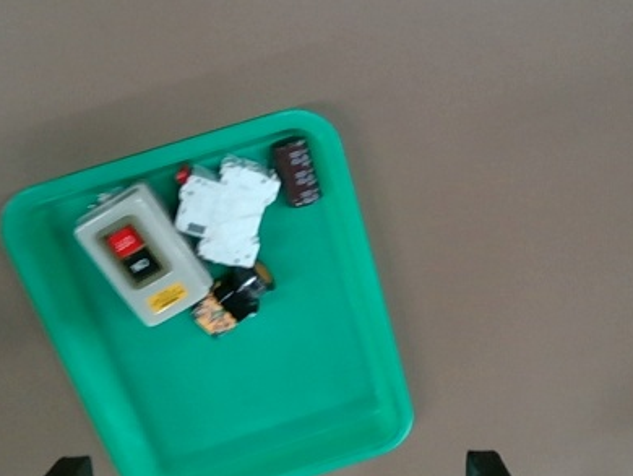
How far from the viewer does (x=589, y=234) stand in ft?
1.88

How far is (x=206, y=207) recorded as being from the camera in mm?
475

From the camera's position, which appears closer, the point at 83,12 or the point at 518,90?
the point at 83,12

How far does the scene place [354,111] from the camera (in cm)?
50.0

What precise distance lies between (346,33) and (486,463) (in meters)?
0.40

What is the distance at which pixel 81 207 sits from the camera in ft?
1.61

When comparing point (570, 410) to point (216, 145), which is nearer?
point (216, 145)

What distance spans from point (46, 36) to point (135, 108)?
0.255 ft

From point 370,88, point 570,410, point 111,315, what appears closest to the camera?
point 370,88

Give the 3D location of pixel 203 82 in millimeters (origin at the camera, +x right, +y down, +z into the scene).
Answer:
(-85, -118, 474)

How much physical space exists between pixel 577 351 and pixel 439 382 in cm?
14.3

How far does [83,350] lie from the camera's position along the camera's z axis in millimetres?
518

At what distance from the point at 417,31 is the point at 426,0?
23 mm

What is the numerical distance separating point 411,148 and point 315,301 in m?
0.15

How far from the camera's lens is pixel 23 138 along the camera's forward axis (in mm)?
470

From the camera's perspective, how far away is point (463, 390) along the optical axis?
616 mm

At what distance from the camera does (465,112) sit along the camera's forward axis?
513 mm

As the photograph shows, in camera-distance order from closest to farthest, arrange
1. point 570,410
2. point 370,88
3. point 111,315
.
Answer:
1. point 370,88
2. point 111,315
3. point 570,410

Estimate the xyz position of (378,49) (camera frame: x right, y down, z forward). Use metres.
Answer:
(0.048, -0.146, 0.485)

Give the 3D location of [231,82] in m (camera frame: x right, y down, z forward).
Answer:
(-0.065, -0.119, 0.477)

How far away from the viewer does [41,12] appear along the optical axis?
1.445ft

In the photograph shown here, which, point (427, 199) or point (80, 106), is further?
point (427, 199)

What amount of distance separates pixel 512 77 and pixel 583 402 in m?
0.35
